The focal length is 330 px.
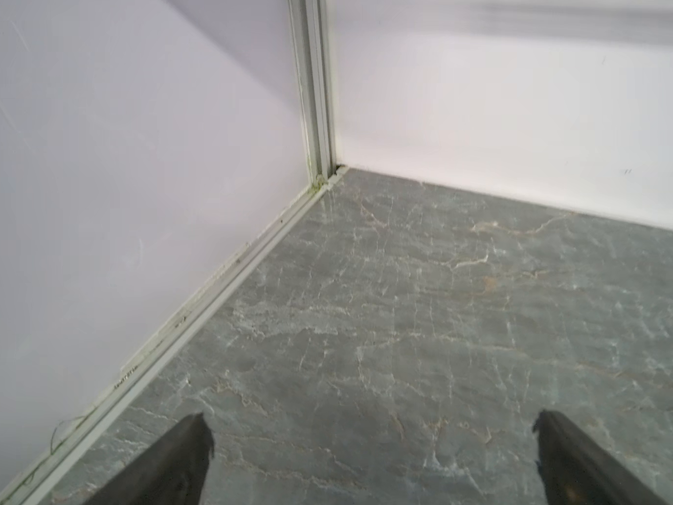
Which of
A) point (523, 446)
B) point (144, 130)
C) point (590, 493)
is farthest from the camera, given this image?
point (144, 130)

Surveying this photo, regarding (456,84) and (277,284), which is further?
(456,84)

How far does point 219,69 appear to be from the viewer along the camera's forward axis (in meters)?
0.326

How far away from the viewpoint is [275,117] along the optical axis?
0.410 meters

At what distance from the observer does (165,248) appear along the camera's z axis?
319 mm

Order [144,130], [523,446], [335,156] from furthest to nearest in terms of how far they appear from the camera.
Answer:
[335,156] > [144,130] > [523,446]

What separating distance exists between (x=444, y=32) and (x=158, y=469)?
1.445ft

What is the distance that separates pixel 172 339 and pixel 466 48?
0.419 meters

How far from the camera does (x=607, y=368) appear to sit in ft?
0.758

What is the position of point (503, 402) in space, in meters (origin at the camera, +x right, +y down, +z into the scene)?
(0.117, 0.098, 0.221)

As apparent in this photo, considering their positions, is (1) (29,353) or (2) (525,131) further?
(2) (525,131)

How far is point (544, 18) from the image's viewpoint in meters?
0.323

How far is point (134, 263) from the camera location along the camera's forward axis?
295mm

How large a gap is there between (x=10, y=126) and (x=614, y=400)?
414 millimetres

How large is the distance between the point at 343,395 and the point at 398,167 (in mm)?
334

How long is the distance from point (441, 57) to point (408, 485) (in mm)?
407

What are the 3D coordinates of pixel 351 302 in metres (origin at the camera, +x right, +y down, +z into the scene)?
(0.015, 0.042, 0.301)

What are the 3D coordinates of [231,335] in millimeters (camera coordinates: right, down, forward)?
(-86, 64, 285)

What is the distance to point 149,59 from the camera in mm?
267

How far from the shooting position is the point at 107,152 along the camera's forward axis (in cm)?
25.6

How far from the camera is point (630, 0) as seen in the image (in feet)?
0.941

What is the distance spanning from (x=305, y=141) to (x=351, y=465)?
1.287ft
